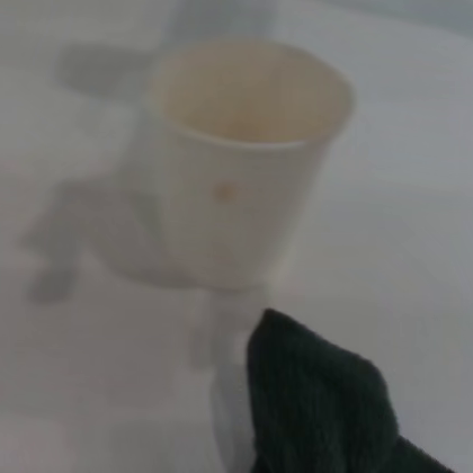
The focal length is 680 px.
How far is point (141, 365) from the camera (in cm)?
25.2
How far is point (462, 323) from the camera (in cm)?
27.8
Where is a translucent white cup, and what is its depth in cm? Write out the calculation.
Pixel: (252, 112)
Edges: (174, 256), (276, 42)
Size in the image = √((276 - 174)² + (256 - 42)²) = 237 px
Actual size ≈ 9.4 cm
Depth = focal length · actual size / size in the image = 680 · 9.4 / 237 = 27.0 cm
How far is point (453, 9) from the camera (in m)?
0.483
